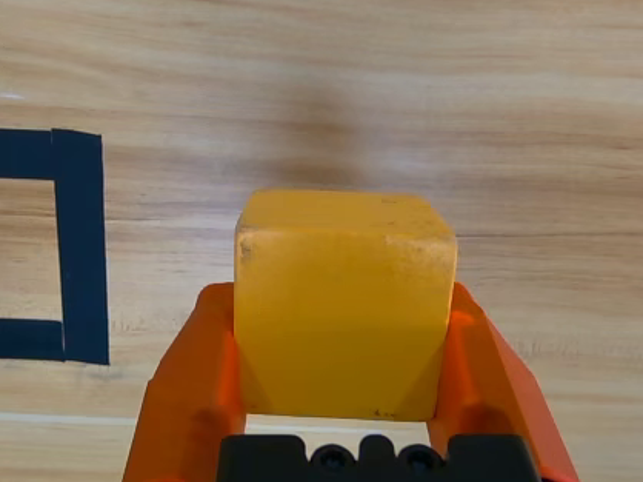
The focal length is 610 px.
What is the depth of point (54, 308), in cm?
26.3
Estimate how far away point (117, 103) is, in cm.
23.6
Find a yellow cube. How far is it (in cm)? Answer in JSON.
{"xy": [343, 273], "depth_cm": 11.8}
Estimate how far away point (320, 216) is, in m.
0.12
